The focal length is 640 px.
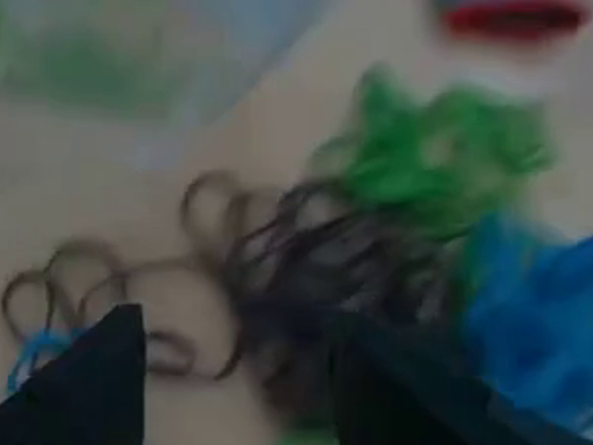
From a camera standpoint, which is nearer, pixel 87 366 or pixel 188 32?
pixel 87 366

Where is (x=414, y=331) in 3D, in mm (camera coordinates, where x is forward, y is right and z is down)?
(279, 47, 45)

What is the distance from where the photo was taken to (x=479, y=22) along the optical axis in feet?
1.284

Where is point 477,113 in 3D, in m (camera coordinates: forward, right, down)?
(0.363, 0.093, -0.057)

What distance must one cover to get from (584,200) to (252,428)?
217 millimetres

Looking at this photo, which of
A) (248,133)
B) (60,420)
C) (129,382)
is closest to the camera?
(60,420)

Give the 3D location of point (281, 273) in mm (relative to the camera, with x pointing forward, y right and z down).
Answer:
(277, -7, 22)

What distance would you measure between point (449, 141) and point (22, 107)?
213 millimetres

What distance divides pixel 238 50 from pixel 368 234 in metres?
0.119

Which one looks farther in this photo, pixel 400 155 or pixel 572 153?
pixel 572 153

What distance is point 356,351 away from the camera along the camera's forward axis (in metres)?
0.091

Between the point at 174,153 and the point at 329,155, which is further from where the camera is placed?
the point at 329,155

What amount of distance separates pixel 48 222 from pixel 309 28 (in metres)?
0.184

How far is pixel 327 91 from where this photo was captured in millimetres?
341

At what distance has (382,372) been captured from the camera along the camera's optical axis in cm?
8.4

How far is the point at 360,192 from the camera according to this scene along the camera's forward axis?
30.9cm

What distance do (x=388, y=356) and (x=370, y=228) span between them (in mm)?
217

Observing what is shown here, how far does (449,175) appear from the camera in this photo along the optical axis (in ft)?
1.098

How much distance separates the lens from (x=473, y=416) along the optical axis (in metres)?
0.071

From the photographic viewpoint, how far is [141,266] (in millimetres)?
261

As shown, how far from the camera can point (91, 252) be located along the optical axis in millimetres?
257

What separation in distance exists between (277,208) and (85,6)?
146mm

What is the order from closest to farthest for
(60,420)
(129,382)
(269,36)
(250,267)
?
1. (60,420)
2. (129,382)
3. (250,267)
4. (269,36)
